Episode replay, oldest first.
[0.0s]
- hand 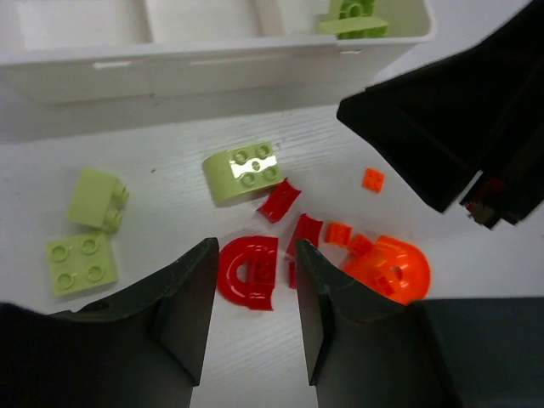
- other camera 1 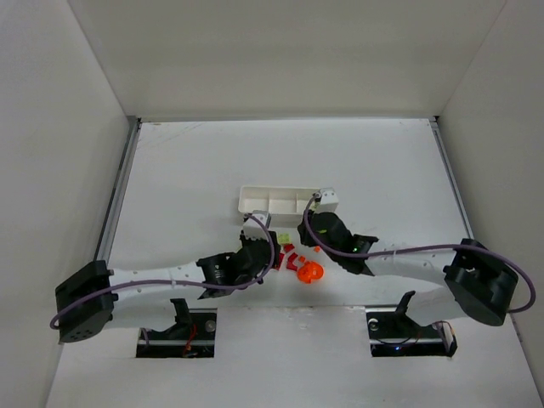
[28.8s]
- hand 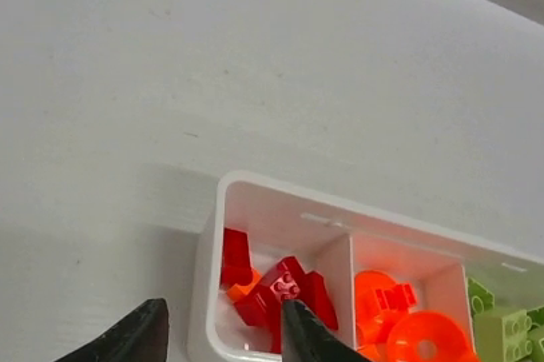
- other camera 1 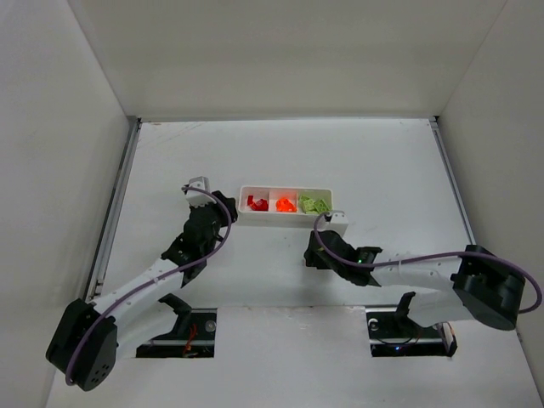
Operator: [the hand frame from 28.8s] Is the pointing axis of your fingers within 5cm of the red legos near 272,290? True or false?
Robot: false
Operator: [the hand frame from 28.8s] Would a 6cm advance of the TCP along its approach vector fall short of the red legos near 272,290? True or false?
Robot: true
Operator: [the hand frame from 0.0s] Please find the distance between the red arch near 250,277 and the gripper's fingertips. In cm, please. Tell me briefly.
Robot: My estimate: 7.6cm.
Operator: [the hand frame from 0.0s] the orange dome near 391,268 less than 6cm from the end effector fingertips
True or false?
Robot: false
